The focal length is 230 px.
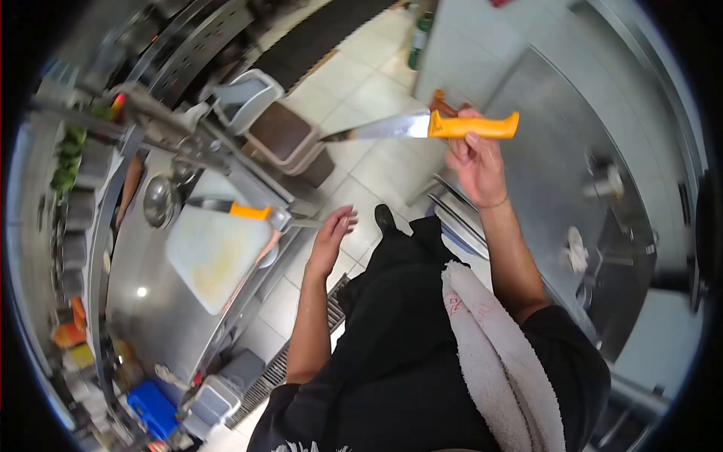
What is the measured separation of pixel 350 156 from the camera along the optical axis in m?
1.44

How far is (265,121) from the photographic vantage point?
88.9 centimetres

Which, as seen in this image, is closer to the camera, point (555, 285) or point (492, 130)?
point (492, 130)

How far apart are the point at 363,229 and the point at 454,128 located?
3.930 feet

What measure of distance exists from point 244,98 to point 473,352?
4.082 ft

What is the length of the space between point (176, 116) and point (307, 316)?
802mm

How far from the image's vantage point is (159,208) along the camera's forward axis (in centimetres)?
59.8

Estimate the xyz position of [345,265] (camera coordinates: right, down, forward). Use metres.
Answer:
(-0.095, 0.237, 1.474)

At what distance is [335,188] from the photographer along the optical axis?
1.49 m

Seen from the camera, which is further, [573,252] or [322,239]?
[573,252]

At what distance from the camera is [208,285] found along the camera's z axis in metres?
0.63

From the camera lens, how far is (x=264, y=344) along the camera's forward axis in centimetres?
154.1

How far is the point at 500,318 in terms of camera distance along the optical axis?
0.586 feet

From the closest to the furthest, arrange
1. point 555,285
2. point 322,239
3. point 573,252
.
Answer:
point 322,239 < point 573,252 < point 555,285

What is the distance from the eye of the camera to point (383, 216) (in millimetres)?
1415

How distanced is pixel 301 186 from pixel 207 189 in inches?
34.67

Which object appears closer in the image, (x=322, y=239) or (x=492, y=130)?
(x=492, y=130)

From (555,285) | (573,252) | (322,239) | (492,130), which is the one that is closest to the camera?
(492,130)

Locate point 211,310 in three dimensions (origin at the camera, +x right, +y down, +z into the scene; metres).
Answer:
(-0.503, 0.275, 0.628)

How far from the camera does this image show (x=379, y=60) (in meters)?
1.34

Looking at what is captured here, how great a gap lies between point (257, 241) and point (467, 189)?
531 mm

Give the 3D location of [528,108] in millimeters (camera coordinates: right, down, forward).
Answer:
(766, -548, 738)

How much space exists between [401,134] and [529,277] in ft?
1.08
